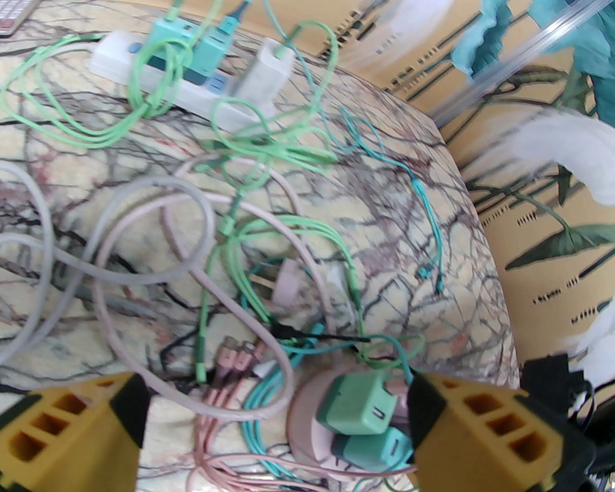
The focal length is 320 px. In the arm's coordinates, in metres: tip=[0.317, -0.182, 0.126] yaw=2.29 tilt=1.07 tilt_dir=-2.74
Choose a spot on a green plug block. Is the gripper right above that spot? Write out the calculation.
Green plug block: at (357, 405)
Going straight down, the gripper lands at: (171, 388)
Error right in the picture ≈ 0.094 m
Error up in the picture ≈ -0.012 m
Picture right, in the arm's axes = (cos(yaw), sin(yaw)) = (cos(2.29), sin(2.29)) = (-0.659, 0.752)
Picture up, in the arm's axes = (-sin(yaw), cos(yaw)) = (-0.752, -0.659)
Move = error right * picture right + error up * picture up = 0.094 * (-0.659, 0.752) + (-0.012) * (-0.752, -0.659) = (-0.053, 0.079) m
Goal = tip + move = (0.317, -0.182) + (-0.053, 0.079) = (0.264, -0.103) m
Length of the move = sqrt((-0.053)^2 + 0.079^2) = 0.095 m
Lined up (within 0.02 m)? 0.095 >= 0.02, so no
